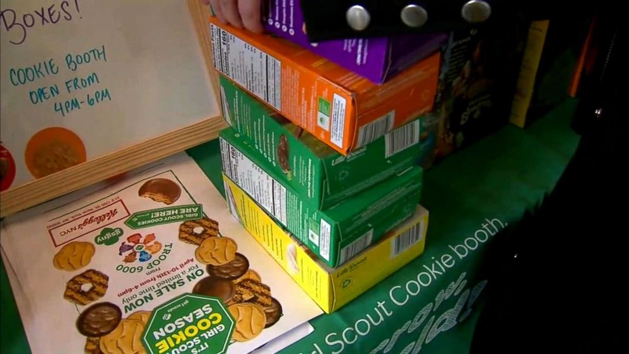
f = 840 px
The z-distance from the camera to the stack of cookie boxes is 0.73 m.
Comparing point (x=453, y=201) and the cardboard cookie box at (x=322, y=87), the smaller distance from the camera belongs to the cardboard cookie box at (x=322, y=87).
Along the depth axis, point (x=156, y=279) lies beyond point (x=423, y=17) by 0.21 m.
Point (x=65, y=25) has a depth from the camera of 0.86 m.
The distance from the yellow cookie box at (x=320, y=273) to the cardboard cookie box at (x=322, y=87) is 0.18 m.
The yellow cookie box at (x=320, y=273) sits 0.79 m from the camera.
